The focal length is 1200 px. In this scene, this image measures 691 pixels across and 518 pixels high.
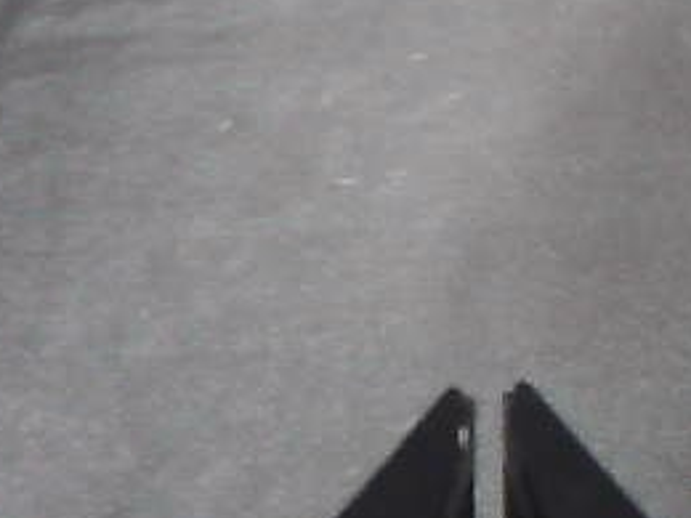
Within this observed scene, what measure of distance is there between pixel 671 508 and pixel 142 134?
0.261 m

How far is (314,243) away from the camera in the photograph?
374mm

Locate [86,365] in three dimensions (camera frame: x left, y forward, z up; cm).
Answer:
(7.2, 35.7, -2.9)

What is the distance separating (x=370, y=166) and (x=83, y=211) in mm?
100

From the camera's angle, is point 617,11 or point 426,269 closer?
point 426,269

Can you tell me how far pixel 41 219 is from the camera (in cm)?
42.5

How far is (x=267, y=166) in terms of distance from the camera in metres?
0.416

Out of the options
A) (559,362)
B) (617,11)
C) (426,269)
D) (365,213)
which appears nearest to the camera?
(559,362)

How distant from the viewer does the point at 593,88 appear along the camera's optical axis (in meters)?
0.402

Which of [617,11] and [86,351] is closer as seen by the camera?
[86,351]

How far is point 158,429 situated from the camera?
32.9cm

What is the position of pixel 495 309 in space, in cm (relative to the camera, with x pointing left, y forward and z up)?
(-4.1, 33.0, -1.4)

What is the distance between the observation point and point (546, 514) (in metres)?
0.096

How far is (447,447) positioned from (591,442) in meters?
0.185

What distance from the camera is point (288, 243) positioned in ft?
1.240

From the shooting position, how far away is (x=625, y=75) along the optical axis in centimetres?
40.5

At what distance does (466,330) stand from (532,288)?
2.3 cm

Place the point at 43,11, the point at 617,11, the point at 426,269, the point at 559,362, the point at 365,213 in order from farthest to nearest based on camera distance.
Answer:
the point at 43,11
the point at 617,11
the point at 365,213
the point at 426,269
the point at 559,362

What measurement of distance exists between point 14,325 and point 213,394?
0.267ft

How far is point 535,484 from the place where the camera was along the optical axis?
10.1 cm

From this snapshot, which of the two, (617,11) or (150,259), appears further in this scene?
(617,11)

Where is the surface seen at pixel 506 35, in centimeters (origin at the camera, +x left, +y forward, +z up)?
(-6.0, 44.8, 8.4)

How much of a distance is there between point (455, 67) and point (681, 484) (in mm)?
211
